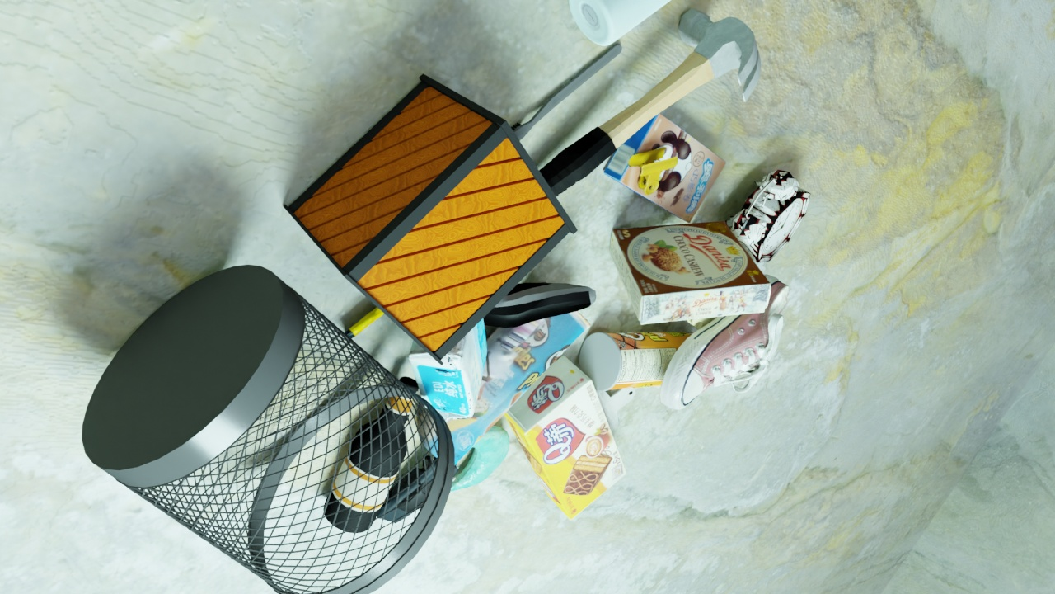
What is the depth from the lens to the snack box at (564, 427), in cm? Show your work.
Edges: (537, 380), (601, 495)
Physical size parallel to the image plane ≈ 17.6 cm
Apparent size = √((601 - 537)² + (495 - 380)²) = 132 px
Focal length ≈ 760 px
Distance from the camera = focal length × physical size / apparent size = 760 × 17.6 / 132 = 101.3 cm
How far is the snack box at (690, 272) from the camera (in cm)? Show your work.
Edges: (621, 277), (759, 267)
Physical size parallel to the image plane ≈ 15.9 cm
Apparent size = √((759 - 621)² + (277 - 267)²) = 138 px
Distance from the camera = focal length × physical size / apparent size = 760 × 15.9 / 138 = 87.6 cm
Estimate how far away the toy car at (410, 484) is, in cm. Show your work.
Edges: (435, 457), (388, 521)
Physical size parallel to the image plane ≈ 9.5 cm
Apparent size = √((435 - 388)² + (521 - 457)²) = 79 px
Distance from the camera = focal length × physical size / apparent size = 760 × 9.5 / 79 = 91.4 cm
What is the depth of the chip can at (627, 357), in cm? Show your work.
Edges: (578, 365), (689, 335)
Physical size parallel to the image plane ≈ 15.7 cm
Apparent size = √((689 - 578)² + (365 - 335)²) = 115 px
Distance from the camera = focal length × physical size / apparent size = 760 × 15.7 / 115 = 103.8 cm
